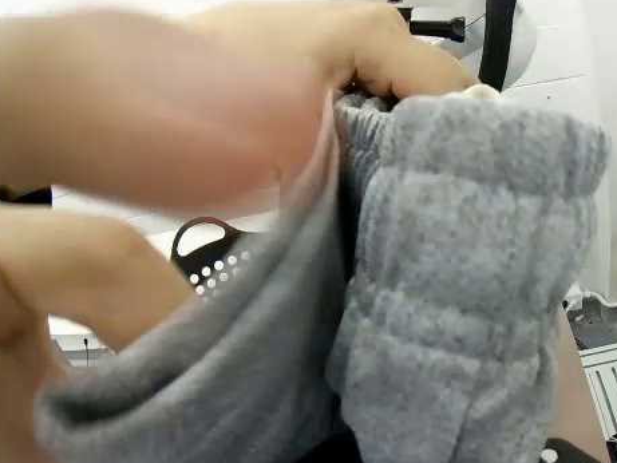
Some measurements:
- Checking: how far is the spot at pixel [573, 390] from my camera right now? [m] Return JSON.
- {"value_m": 0.51}
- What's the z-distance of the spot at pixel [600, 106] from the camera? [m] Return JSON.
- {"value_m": 1.41}
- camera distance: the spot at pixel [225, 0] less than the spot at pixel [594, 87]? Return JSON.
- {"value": false}
